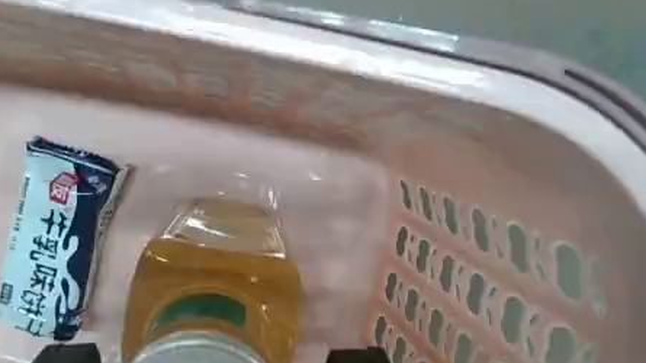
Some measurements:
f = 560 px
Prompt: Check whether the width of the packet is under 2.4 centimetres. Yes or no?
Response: no

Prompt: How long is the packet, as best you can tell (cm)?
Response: 8.9 centimetres

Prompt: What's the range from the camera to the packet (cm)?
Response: 25.7 centimetres

